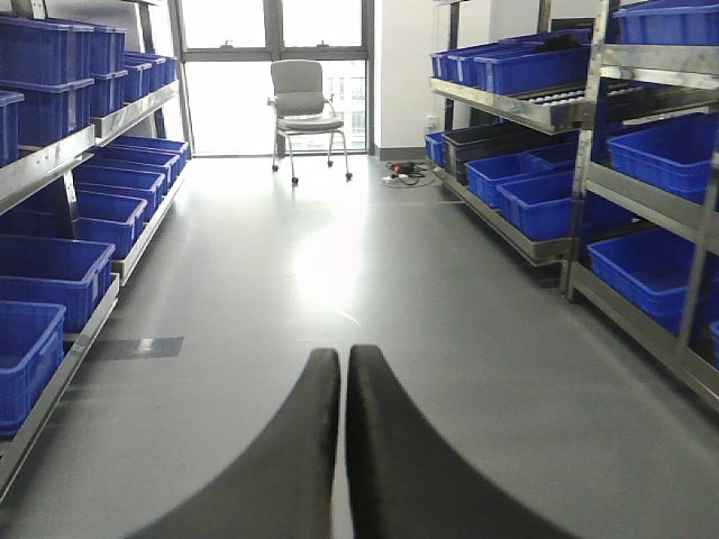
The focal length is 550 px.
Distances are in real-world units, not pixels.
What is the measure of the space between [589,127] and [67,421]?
78.47 inches

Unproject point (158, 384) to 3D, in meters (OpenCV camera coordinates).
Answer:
(-0.599, 0.446, 1.774)

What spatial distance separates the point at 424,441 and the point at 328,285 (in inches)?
94.29

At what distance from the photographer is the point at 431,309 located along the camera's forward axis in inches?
87.91

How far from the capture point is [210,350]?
6.429 ft

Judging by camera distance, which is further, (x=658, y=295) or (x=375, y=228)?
(x=375, y=228)

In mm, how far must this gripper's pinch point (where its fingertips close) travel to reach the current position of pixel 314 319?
2080

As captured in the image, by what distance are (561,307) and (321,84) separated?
3042 mm

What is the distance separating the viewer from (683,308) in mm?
1681

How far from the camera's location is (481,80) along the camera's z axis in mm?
2805

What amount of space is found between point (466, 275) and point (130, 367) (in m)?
1.451

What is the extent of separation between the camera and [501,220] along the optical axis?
2618 mm

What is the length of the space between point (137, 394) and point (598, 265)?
1.639 meters

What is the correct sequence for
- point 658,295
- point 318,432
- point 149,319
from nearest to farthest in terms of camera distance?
point 318,432, point 658,295, point 149,319

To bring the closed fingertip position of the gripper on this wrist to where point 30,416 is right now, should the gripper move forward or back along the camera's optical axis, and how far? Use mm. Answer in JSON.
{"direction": "forward", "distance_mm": 1148}

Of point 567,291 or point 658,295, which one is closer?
point 658,295

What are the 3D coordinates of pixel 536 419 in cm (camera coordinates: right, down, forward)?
(53.9, 50.0, 159.5)

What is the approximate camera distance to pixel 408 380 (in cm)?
179.6

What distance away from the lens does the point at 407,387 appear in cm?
175.7

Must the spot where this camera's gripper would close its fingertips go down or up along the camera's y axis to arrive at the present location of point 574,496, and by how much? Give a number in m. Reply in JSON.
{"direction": "down", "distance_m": 0.569}

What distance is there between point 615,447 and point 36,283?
1.645 meters

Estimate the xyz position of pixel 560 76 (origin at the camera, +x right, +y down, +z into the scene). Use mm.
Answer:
(957, -757, 2518)

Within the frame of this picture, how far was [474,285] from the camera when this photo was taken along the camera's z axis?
7.931 ft

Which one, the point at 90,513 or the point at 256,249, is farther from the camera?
the point at 256,249

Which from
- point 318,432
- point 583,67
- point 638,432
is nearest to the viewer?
point 318,432

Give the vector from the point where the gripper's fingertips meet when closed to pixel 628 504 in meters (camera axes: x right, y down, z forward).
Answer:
(0.651, 0.574, 1.175)

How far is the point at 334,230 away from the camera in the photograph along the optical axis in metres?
3.165
